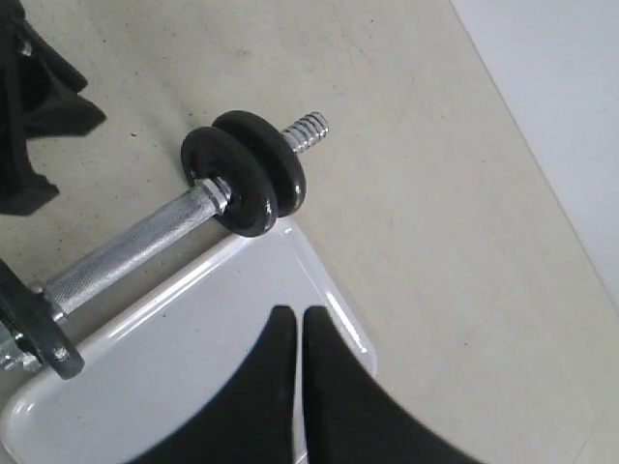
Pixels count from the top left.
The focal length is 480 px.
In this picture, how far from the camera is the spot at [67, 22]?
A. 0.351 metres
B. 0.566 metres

A. 0.351 metres

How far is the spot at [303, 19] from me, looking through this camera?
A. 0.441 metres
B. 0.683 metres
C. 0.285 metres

A. 0.441 metres

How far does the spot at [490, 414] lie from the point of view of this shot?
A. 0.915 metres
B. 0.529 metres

B. 0.529 metres

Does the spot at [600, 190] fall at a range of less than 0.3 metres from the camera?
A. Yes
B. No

B. No

